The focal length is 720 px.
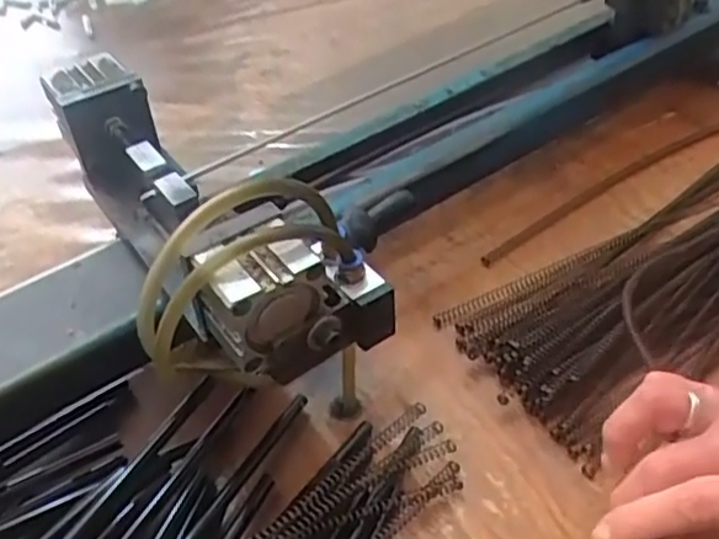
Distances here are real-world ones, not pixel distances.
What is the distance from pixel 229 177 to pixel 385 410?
26.8 centimetres

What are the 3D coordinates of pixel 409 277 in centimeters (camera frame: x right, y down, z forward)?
(3.8, 0.6, 55.2)

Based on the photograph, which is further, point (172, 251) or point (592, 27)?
point (592, 27)

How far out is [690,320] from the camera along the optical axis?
1.598ft

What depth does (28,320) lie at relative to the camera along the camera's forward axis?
0.423 meters

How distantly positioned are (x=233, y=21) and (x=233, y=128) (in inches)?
7.90

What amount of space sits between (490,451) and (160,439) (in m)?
0.200

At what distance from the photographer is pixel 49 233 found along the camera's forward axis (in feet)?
1.964

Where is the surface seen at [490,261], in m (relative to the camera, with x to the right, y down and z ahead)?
(0.102, -0.006, 0.560)

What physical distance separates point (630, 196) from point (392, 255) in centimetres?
20.6

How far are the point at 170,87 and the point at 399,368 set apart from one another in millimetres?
433

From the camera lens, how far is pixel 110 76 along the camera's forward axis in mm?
469

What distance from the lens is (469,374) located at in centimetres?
48.6

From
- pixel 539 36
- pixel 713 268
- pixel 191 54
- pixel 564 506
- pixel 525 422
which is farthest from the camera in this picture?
pixel 191 54

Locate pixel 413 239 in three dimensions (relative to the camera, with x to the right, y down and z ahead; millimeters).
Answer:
(44, -25, 584)

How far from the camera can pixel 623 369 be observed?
18.51 inches

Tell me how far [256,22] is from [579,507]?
2.189 ft

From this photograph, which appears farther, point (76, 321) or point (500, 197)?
point (500, 197)

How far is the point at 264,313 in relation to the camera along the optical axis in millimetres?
339

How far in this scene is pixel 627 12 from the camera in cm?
59.2

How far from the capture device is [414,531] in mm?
407

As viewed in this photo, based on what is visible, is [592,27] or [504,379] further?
[592,27]

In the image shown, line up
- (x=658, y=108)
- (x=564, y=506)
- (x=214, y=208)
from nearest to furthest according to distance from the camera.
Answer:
(x=214, y=208) → (x=564, y=506) → (x=658, y=108)
